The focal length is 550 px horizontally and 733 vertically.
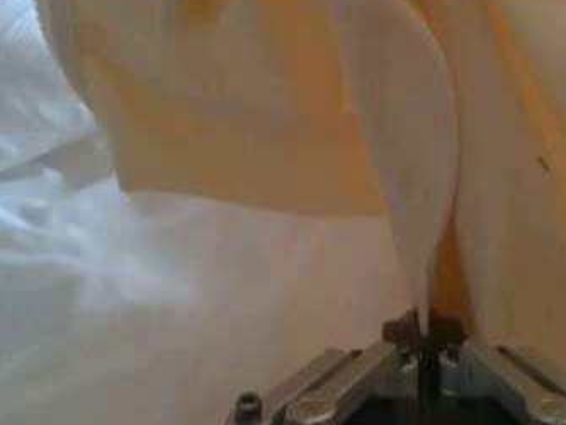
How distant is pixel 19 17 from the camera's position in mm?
443

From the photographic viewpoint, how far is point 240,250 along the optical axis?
0.982 ft

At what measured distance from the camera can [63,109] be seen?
418mm

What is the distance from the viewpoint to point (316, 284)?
0.926ft

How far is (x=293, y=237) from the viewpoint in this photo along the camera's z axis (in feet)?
0.985
